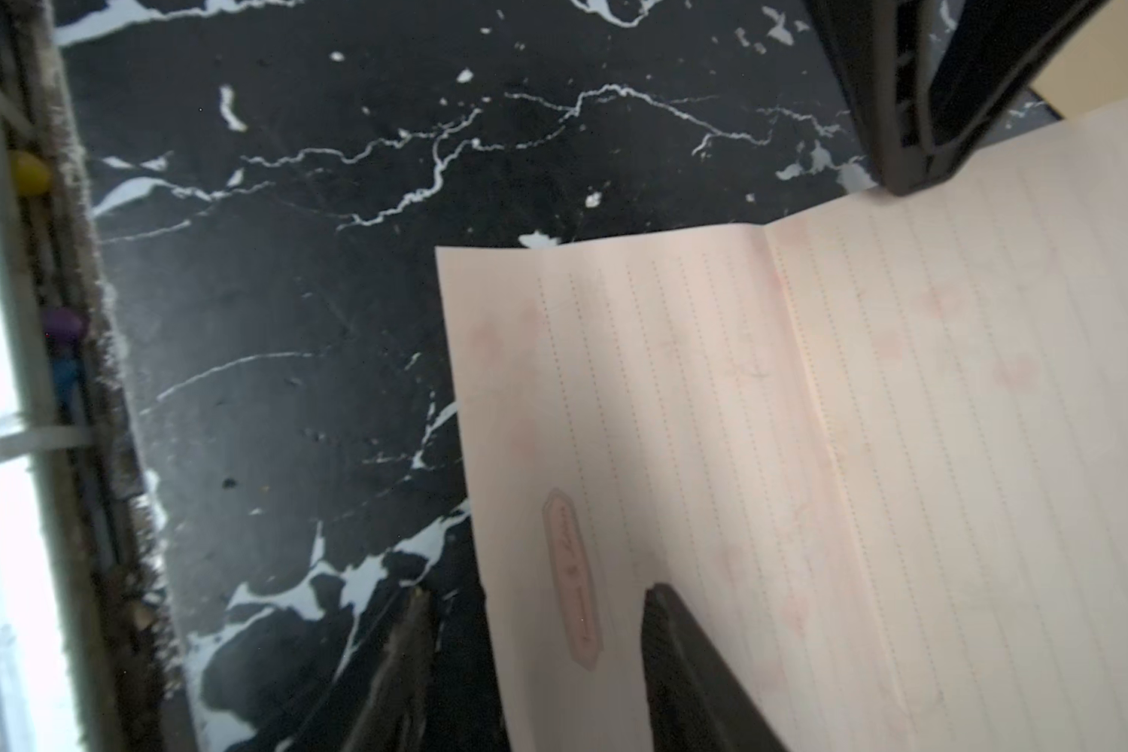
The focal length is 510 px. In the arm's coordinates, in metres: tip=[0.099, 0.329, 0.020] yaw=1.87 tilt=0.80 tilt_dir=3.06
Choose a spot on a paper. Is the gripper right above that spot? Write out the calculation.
Paper: pixel (932, 451)
Going straight down, the gripper lands at: (520, 596)
Offset right in the picture: about 0.106 m
Offset up in the picture: about 0.029 m
Picture right, in the arm's axes = (cos(yaw), sin(yaw)) = (cos(1.87), sin(1.87)) = (-0.295, 0.956)
Picture up, in the arm's axes = (-sin(yaw), cos(yaw)) = (-0.956, -0.295)
Move = offset right * picture right + offset up * picture up = 0.106 * (-0.295, 0.956) + 0.029 * (-0.956, -0.295) = (-0.059, 0.093) m
New position = tip + move = (0.099, 0.329) + (-0.059, 0.093) = (0.040, 0.422) m
Length of the move = sqrt((-0.059)^2 + 0.093^2) = 0.110 m
Lined up (within 0.02 m)? 0.110 >= 0.02, so no
